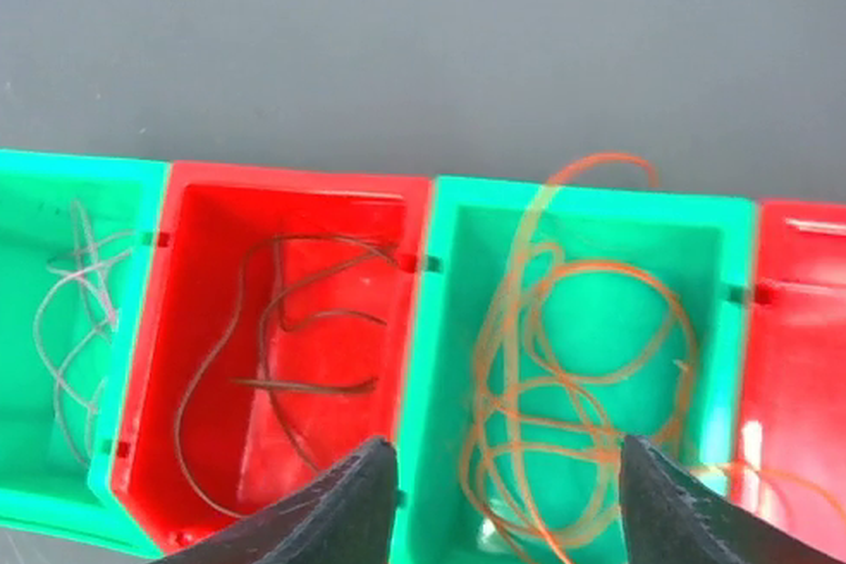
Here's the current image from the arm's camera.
How far do the fingertips need to slide left or right to match up with the adjoining green bin at <40, 489>?
Answer: Left by 23.7 cm.
How far ahead of your fingertips is the adjoining green bin at <40, 489>, counting only the way the gripper faces?
Answer: Approx. 8.4 cm.
